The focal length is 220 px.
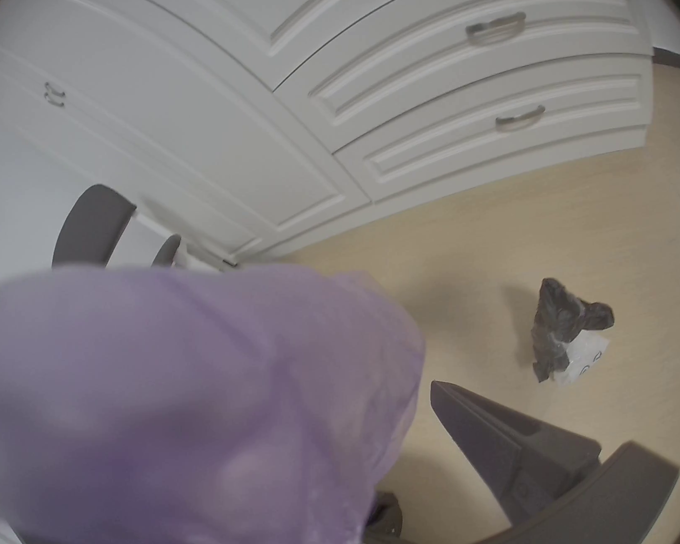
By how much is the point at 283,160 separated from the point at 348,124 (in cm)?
18.5

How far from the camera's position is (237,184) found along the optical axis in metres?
0.566

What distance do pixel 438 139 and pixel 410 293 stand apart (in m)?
0.340

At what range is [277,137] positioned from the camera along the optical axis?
0.429 metres

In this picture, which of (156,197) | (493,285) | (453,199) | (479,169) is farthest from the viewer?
(156,197)

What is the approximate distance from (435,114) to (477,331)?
1.373 ft

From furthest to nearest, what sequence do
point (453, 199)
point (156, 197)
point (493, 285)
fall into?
point (156, 197), point (453, 199), point (493, 285)

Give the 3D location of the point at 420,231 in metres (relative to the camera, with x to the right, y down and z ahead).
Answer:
(0.210, -0.105, 0.544)

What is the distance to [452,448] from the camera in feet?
0.931

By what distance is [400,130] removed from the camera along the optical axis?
392 mm

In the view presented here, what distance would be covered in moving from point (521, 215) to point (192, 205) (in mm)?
958

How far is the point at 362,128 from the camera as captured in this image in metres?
0.396

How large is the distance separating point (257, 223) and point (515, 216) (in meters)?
0.757

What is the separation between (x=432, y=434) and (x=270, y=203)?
2.319ft

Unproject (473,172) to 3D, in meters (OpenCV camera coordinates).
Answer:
(0.321, -0.240, 0.450)

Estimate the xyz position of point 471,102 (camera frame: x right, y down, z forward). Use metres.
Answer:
(0.247, -0.315, 0.305)

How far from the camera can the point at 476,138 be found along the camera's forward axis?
37.0cm

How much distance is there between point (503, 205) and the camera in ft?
1.388

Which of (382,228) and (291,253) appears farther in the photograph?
(291,253)

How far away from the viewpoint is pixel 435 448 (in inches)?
11.80

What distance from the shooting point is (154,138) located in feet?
1.321

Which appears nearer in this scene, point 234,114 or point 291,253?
point 234,114

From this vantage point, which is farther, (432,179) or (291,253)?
(291,253)
